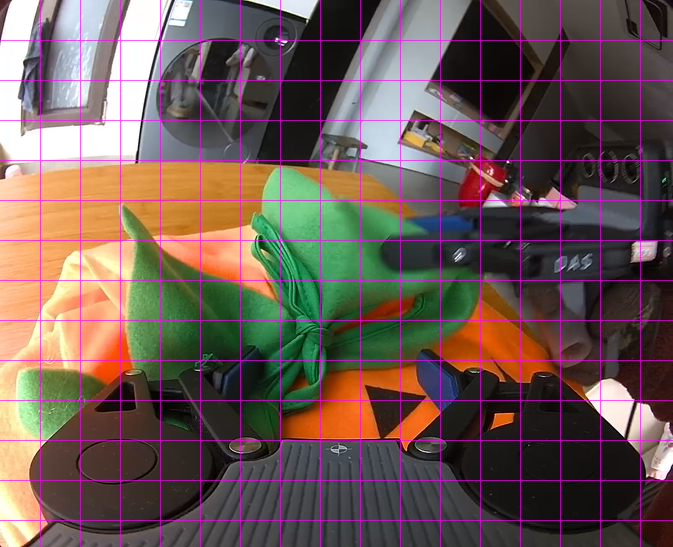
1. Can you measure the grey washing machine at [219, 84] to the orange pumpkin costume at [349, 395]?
That's roughly 1.41 m.
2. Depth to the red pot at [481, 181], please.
Approximately 1.79 m.
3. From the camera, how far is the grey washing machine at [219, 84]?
Approximately 1.12 m.
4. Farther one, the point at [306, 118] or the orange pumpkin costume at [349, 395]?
The point at [306, 118], it's more distant.
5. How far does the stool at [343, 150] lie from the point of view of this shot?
1.90 m from the camera.
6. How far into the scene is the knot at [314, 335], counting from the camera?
That's 0.16 m.
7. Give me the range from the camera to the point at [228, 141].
It's about 1.35 m away.
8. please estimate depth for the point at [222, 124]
Somewhere near 1.27 m.
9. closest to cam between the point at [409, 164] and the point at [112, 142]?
The point at [112, 142] is nearer.
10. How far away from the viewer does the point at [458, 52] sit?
I'd say 2.03 m.
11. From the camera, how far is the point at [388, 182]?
The camera is 2.27 m from the point at [388, 182].
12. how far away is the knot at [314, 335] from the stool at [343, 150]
About 1.94 m apart.
